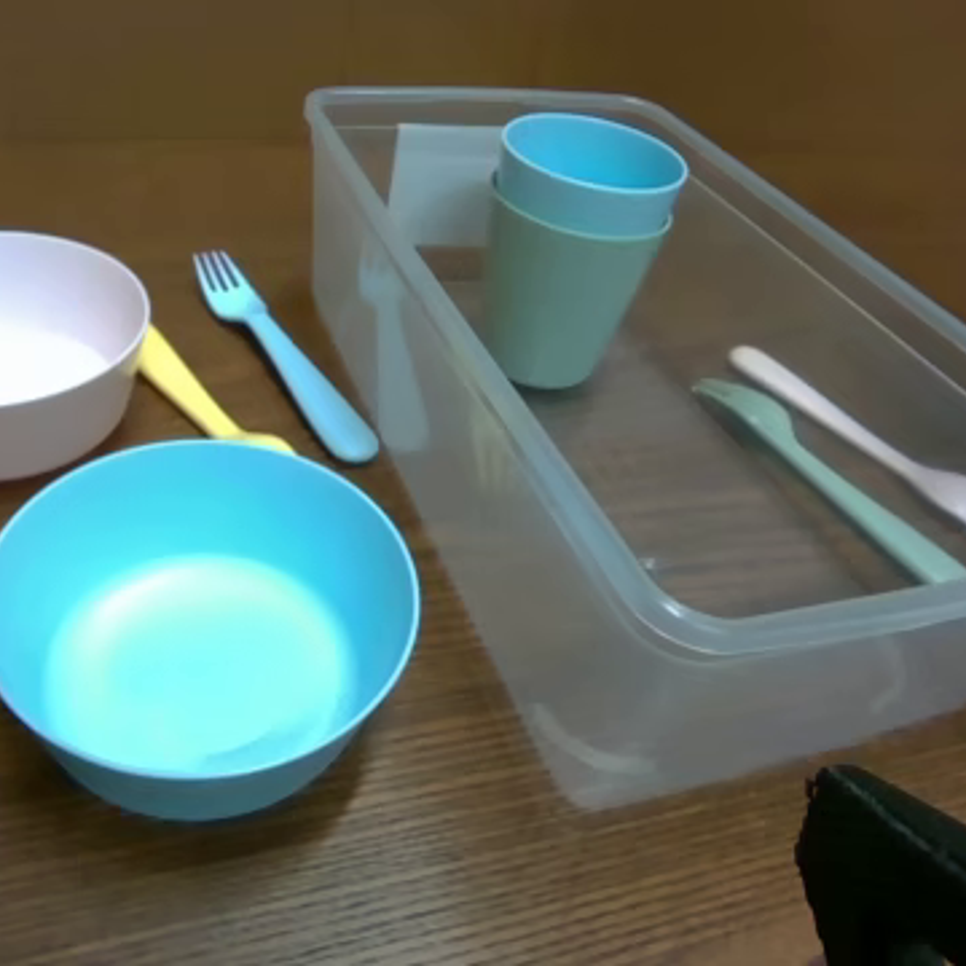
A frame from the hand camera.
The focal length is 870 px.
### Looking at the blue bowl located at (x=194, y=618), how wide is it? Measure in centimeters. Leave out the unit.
11.6

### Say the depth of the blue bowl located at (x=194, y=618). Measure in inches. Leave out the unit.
11.1

